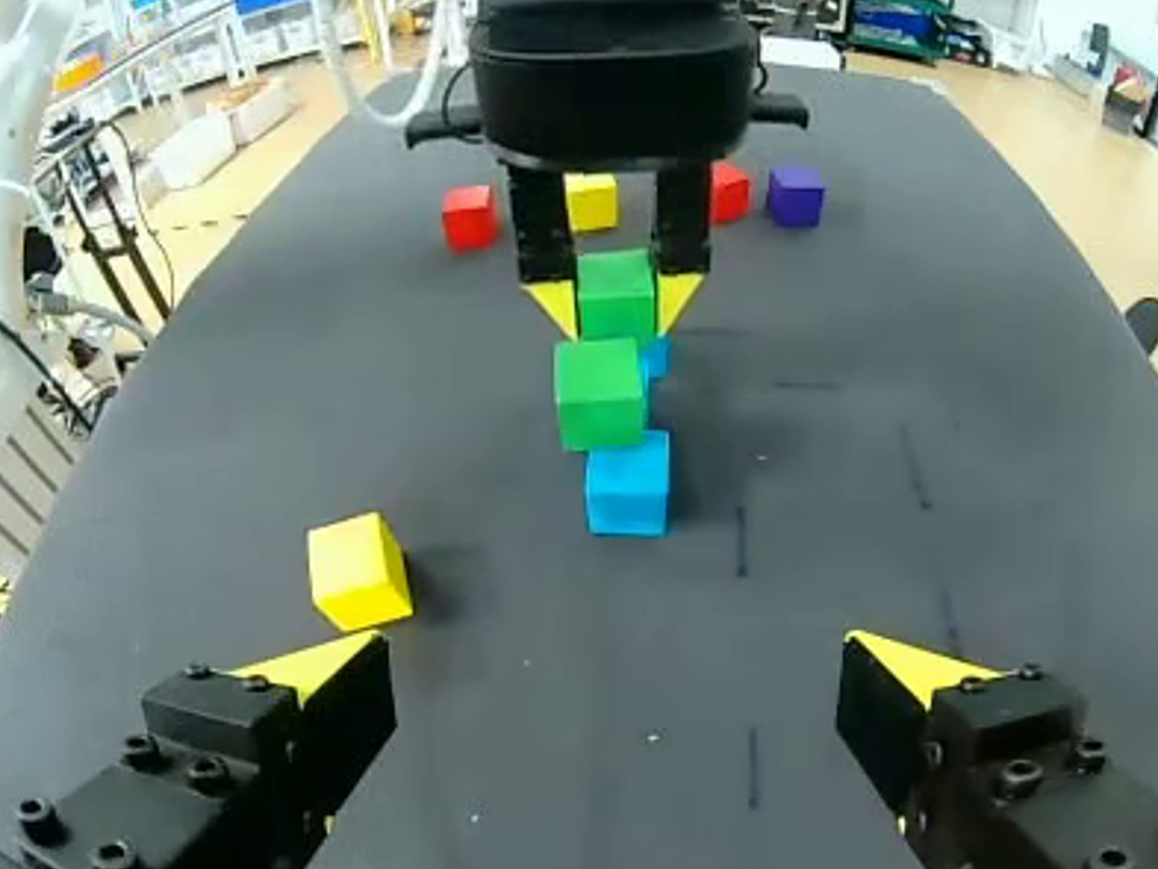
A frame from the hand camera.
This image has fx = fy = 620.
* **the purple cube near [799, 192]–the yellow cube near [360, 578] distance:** 13.2 in.
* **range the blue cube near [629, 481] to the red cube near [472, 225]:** 8.8 in.
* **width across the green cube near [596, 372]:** 1.2 in.
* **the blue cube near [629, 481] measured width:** 1.1 in.
